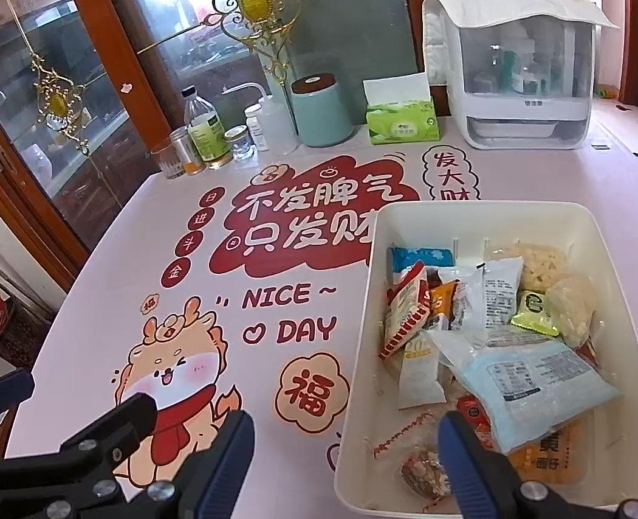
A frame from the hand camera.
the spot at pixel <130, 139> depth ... 180.3 centimetres
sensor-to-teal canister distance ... 67.4 centimetres
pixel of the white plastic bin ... <631, 339>
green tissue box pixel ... <403, 120>
